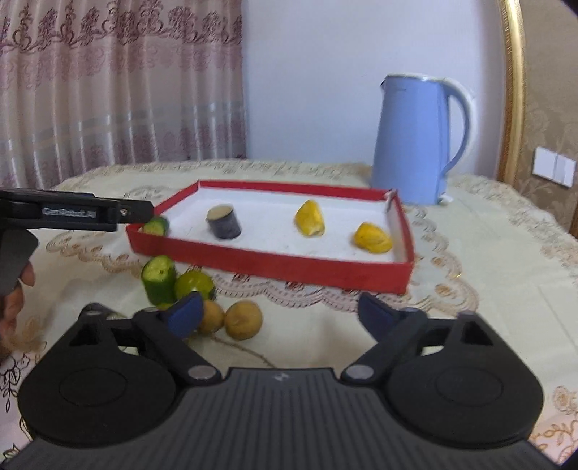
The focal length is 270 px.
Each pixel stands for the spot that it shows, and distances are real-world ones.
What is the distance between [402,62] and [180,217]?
0.986 meters

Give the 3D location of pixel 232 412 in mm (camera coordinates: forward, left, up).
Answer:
(44, 10, -36)

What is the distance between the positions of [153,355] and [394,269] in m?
0.202

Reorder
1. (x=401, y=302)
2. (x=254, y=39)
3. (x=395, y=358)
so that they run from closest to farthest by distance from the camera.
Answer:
(x=395, y=358) → (x=401, y=302) → (x=254, y=39)

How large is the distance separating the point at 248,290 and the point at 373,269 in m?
0.114

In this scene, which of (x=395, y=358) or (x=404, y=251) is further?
(x=404, y=251)

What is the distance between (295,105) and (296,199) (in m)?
0.959

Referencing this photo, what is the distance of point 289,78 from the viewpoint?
1155 mm

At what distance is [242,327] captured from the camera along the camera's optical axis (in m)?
0.182

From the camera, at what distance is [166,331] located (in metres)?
0.072

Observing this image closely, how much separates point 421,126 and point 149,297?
0.461 meters

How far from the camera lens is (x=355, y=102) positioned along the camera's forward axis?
102.0 cm

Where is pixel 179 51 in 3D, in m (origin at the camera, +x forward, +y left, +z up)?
(0.972, 0.460, 0.808)

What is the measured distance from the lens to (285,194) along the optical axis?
1.362 ft

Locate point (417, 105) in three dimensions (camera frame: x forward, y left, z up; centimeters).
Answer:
(37.7, -23.0, 20.8)

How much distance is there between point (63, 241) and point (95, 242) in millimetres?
74

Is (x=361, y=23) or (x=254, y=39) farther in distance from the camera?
(x=254, y=39)

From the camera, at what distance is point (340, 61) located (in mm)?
974

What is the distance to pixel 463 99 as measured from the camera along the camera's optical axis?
326 millimetres

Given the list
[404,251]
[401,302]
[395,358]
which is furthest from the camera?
[404,251]

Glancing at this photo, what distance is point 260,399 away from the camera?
0.158 feet

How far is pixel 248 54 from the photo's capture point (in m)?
1.219
